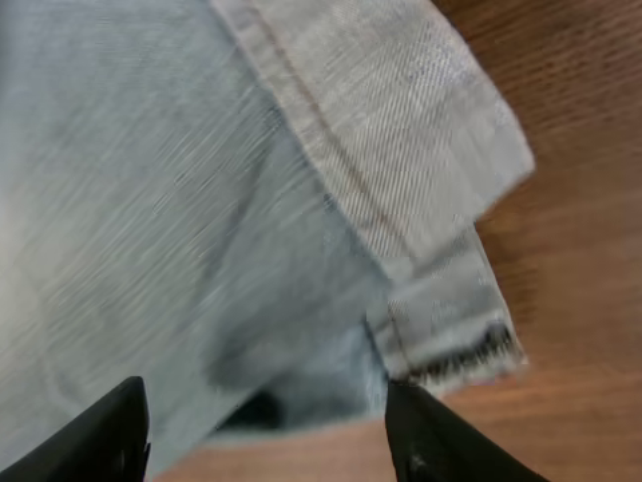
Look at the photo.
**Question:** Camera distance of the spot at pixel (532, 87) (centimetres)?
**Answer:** Approx. 10.5 cm.

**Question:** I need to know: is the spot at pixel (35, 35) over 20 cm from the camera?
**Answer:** Nope.

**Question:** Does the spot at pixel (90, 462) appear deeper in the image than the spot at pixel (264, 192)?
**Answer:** Nope.

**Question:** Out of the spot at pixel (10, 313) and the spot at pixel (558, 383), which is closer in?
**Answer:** The spot at pixel (558, 383).

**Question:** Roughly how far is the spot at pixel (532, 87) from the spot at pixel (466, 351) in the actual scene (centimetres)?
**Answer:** Approx. 7.4 cm.

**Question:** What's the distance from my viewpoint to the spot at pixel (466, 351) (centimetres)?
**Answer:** Approx. 13.3 cm.

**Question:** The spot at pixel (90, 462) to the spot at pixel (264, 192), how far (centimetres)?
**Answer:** Approx. 8.4 cm.

